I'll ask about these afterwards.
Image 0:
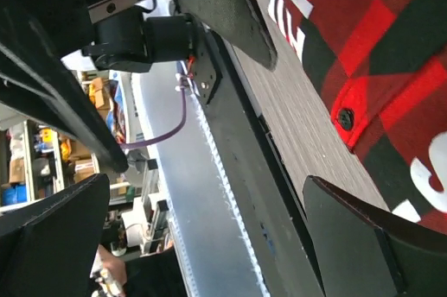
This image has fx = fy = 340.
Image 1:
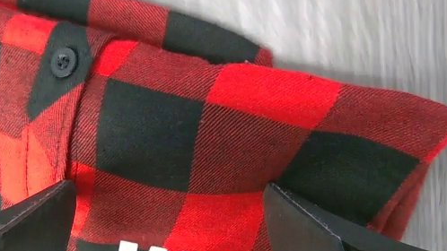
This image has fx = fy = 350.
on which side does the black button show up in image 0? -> right
